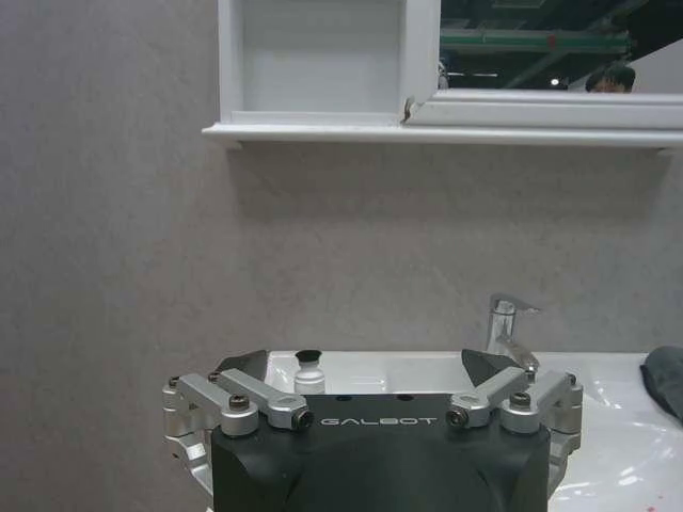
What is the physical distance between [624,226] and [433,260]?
0.345 m

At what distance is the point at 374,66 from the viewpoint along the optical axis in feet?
2.292

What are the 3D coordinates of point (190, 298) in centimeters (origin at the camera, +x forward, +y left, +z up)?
(73.8, 27.2, -6.5)

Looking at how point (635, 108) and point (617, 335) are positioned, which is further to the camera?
point (617, 335)

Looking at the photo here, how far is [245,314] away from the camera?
74.3 centimetres

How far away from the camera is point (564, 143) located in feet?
2.019

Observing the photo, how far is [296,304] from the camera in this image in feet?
2.436

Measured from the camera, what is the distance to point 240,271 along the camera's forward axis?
733 mm

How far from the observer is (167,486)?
2.583ft

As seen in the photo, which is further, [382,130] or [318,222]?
[318,222]

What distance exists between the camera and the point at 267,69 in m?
0.693

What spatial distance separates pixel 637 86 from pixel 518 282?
359 millimetres

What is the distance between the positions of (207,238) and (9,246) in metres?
0.344

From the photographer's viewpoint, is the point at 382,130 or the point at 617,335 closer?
the point at 382,130

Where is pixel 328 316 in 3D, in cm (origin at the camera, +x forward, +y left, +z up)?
(74.6, 2.9, -9.8)

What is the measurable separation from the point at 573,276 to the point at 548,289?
5.1 cm

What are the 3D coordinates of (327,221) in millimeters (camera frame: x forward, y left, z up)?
(725, 30, 69)

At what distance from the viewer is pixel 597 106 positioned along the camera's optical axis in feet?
1.965

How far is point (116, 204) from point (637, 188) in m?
0.905

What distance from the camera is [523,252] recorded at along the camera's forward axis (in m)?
0.738

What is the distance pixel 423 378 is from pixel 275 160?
0.453m
